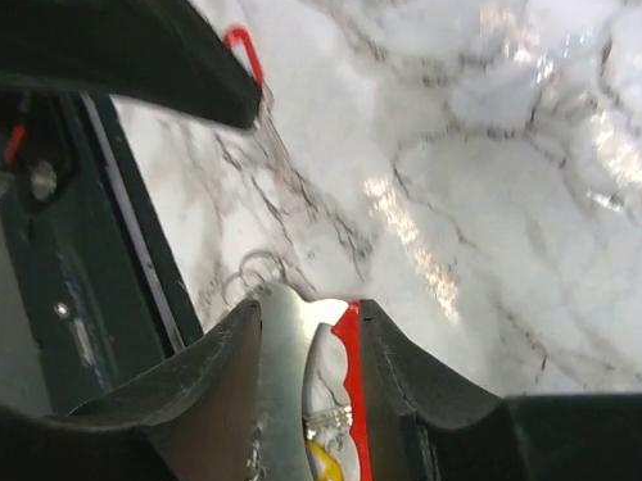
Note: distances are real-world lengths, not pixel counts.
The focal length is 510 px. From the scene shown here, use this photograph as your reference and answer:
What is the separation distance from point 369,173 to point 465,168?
1.85 inches

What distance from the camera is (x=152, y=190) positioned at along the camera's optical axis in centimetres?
33.0

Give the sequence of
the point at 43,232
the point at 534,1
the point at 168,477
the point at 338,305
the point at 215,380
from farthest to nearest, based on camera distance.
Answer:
the point at 43,232
the point at 338,305
the point at 534,1
the point at 215,380
the point at 168,477

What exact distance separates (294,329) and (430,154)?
0.11 metres

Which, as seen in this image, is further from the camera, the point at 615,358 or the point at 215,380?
the point at 615,358

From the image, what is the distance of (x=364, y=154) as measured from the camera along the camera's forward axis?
24.7 centimetres

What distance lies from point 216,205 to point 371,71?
0.387 feet

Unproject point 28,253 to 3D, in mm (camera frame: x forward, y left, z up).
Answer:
(402, 233, -10)

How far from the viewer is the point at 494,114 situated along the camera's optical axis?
0.21 m

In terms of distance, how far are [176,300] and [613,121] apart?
0.25 meters

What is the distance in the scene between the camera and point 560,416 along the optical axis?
0.106 ft

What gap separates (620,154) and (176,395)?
7.15 inches

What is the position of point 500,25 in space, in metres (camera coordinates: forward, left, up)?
(0.215, -0.077, 0.093)

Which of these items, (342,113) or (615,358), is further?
(342,113)

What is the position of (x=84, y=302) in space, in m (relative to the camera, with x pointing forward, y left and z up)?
(0.359, 0.169, -0.044)

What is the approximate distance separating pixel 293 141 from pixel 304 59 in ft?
0.14

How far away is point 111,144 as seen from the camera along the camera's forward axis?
14.17 inches

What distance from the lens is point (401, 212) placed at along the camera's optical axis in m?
0.23

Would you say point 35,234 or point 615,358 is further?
point 35,234

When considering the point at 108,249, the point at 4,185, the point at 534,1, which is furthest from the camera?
the point at 4,185

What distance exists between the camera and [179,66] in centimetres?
9.9

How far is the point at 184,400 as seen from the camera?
0.08 meters

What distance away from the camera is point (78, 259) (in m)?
0.37
